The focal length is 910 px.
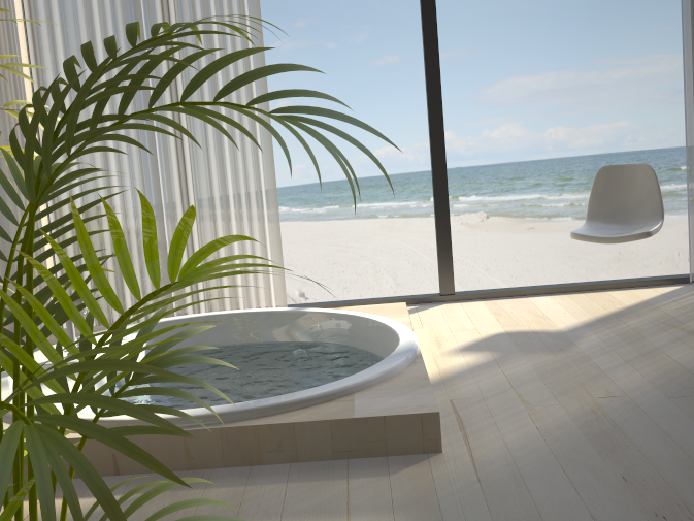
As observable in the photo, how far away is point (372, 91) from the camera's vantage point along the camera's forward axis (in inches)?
583

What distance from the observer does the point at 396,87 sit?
48.6ft

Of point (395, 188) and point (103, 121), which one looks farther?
point (395, 188)

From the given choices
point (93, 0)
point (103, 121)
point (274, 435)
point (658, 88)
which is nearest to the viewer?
point (103, 121)

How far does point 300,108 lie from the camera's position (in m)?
1.17

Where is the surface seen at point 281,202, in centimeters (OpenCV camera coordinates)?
(-108, -95, 1489)

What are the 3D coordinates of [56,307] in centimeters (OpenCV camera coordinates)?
(-40, 7, 125)

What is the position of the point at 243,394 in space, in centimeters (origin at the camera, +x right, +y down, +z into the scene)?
(-38, 50, 339)

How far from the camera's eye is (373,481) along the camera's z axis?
8.31ft

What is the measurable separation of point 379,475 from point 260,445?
1.24 ft

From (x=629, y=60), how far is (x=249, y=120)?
36.4ft

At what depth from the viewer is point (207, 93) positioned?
4611 mm

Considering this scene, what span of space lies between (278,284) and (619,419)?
2.27 metres

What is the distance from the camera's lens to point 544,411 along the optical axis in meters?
3.01

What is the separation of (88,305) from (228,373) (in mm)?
2671

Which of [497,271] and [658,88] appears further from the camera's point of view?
[497,271]

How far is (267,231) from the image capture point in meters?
4.71

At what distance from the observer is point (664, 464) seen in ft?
8.19

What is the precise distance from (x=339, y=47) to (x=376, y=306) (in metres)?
11.0

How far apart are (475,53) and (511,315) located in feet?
35.8

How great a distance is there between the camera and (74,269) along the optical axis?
3.36 ft

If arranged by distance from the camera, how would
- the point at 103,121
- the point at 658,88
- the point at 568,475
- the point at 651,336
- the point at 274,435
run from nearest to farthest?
1. the point at 103,121
2. the point at 568,475
3. the point at 274,435
4. the point at 651,336
5. the point at 658,88

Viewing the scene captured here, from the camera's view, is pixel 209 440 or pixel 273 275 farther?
pixel 273 275
